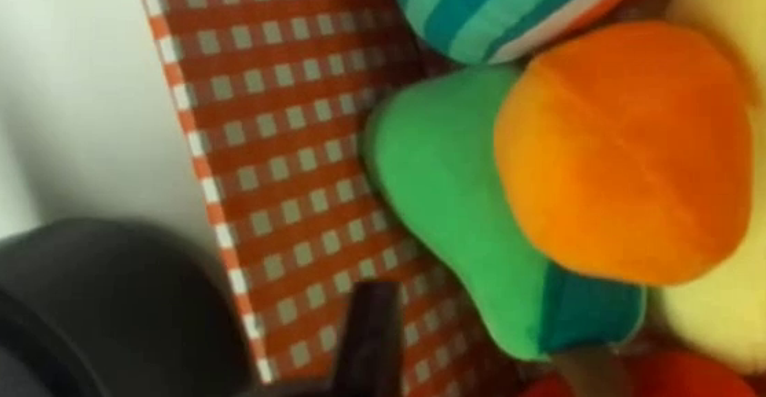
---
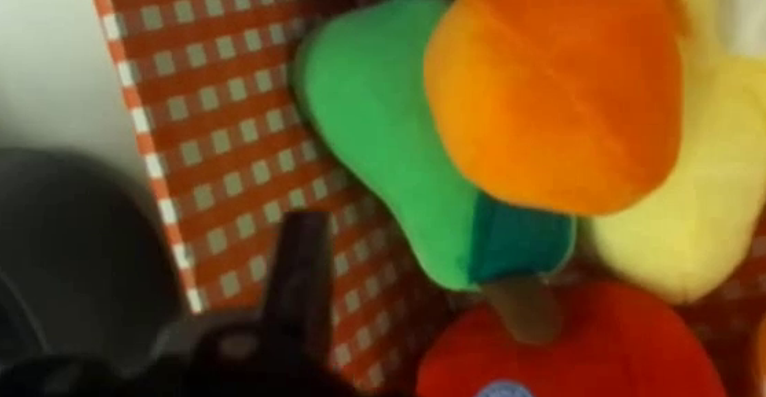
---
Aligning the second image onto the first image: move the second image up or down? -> down
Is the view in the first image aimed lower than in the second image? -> no
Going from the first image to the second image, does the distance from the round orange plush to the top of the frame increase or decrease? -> decrease
